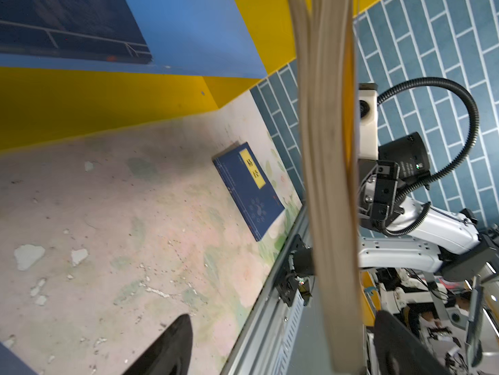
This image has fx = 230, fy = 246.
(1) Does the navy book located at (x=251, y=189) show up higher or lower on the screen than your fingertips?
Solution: Higher
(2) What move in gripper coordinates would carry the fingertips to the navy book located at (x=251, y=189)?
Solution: Left by 0.064 m, down by 0.145 m, forward by 0.402 m
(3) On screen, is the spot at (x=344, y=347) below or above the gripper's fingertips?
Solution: Below
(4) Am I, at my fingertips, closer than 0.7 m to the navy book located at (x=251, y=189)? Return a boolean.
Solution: True
